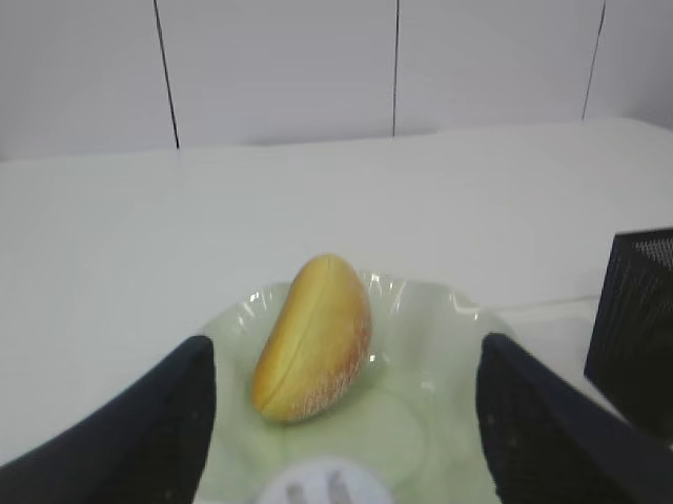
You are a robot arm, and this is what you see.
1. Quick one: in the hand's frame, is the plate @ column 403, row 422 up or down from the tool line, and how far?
Down 15.7 cm
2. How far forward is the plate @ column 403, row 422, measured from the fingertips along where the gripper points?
16.5 cm
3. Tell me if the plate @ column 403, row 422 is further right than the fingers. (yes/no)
Yes
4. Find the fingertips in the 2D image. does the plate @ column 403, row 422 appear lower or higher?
Lower
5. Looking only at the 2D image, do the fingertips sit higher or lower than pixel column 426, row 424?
Higher
